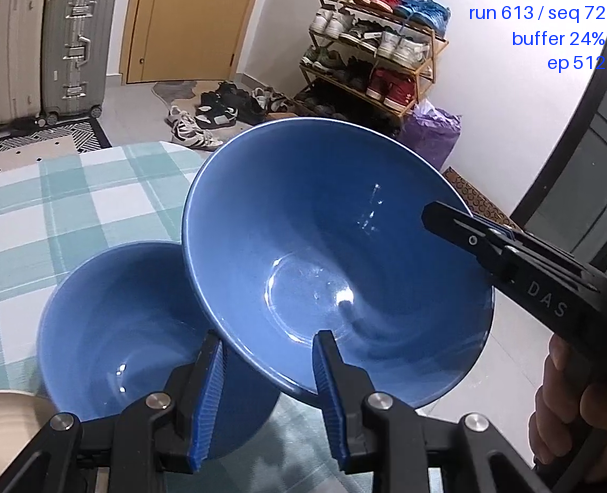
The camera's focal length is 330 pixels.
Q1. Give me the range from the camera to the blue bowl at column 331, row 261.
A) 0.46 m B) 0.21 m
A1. B

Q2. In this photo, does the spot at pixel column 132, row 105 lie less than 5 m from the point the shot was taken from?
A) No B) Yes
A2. B

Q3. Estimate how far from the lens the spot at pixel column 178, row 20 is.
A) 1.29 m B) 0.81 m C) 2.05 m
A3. C

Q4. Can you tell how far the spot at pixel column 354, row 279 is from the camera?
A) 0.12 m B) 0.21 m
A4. B

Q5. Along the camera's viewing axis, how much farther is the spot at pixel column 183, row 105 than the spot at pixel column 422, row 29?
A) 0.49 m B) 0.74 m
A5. B

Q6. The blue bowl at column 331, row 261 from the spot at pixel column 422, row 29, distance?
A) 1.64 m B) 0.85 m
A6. A

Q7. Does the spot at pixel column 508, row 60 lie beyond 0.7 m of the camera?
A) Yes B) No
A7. A

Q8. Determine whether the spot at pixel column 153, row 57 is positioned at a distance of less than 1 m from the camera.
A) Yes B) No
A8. B

